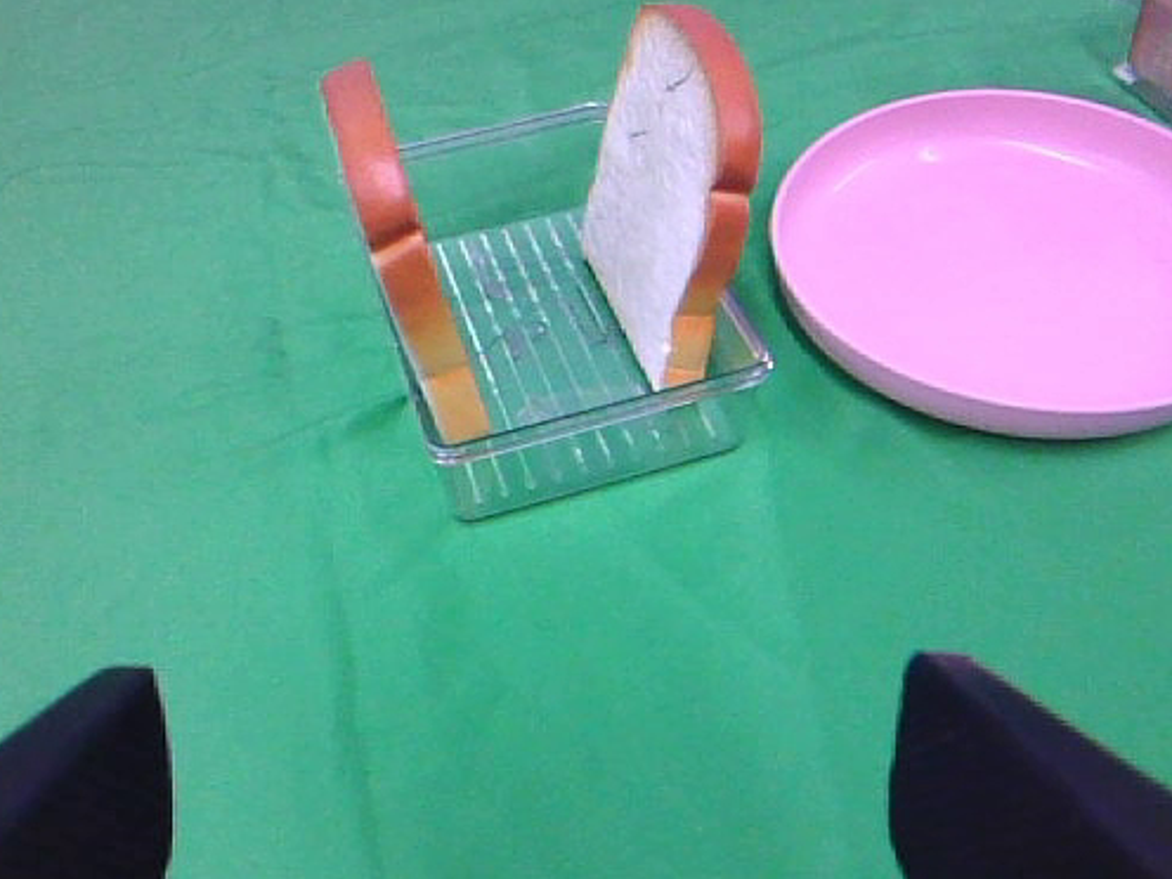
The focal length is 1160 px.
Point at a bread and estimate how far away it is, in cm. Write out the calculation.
Position in the image: (681, 145)
Edge pixels: (635, 353), (713, 19)
Size in pixels = sqrt((713 - 635)^2 + (353 - 19)^2) = 343 px
Physical size: about 13.8 cm
Distance = focal length * physical size / size in pixels = 1160 * 13.8 / 343 = 46.7 cm
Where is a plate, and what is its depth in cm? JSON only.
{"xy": [1021, 263], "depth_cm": 52.4}
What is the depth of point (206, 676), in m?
0.414
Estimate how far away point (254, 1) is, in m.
0.733
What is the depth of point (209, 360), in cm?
52.1
